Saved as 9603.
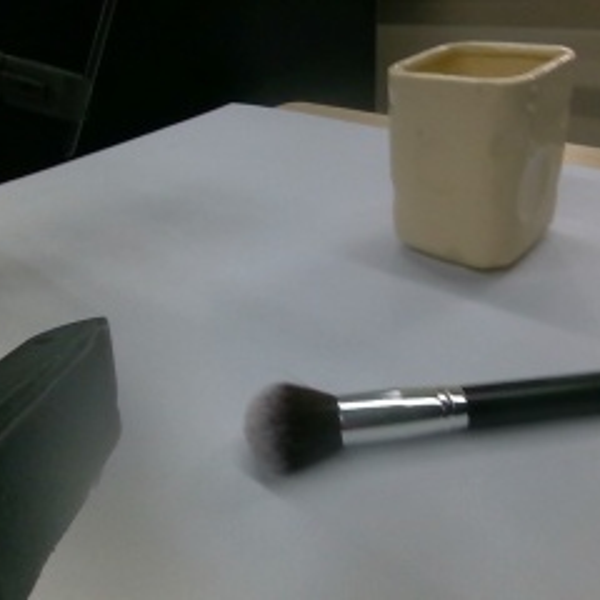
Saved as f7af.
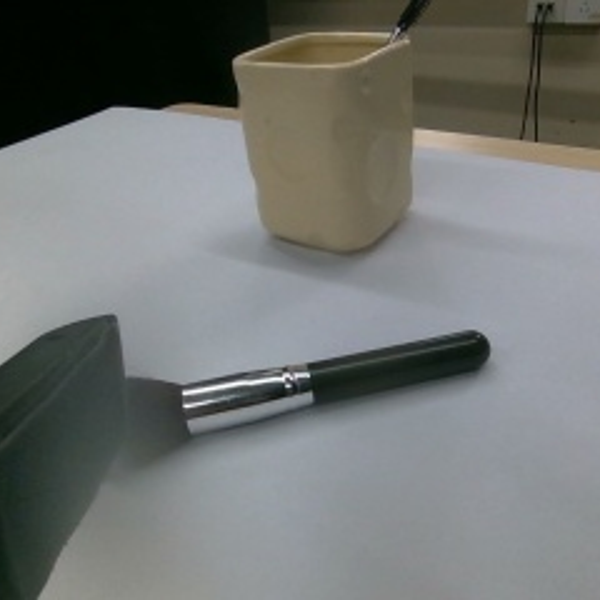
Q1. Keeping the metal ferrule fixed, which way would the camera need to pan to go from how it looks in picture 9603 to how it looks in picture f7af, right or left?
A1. Right

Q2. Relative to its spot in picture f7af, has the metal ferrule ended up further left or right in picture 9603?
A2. Right

